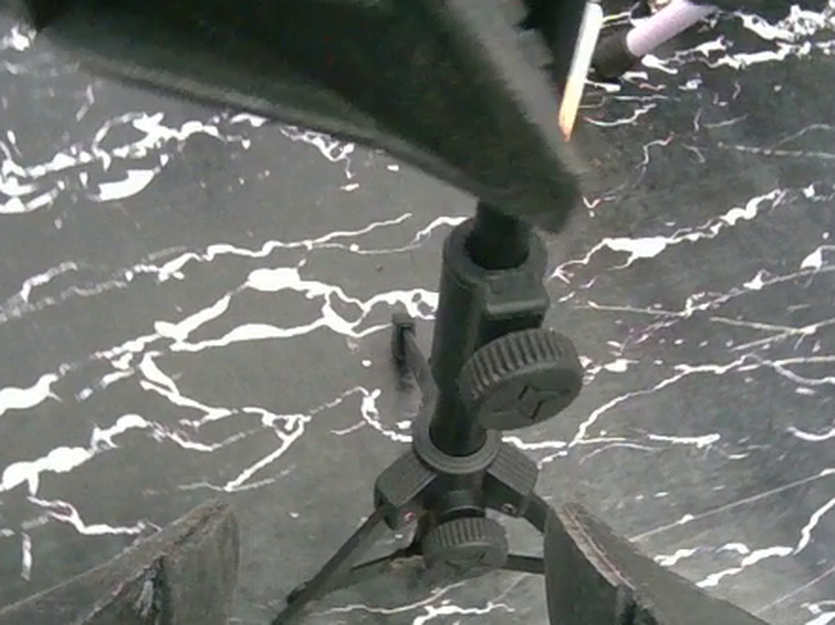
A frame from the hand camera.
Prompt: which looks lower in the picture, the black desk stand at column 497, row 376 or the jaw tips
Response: the jaw tips

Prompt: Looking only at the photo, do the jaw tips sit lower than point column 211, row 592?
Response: nope

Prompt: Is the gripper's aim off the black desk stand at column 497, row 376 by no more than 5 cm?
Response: yep

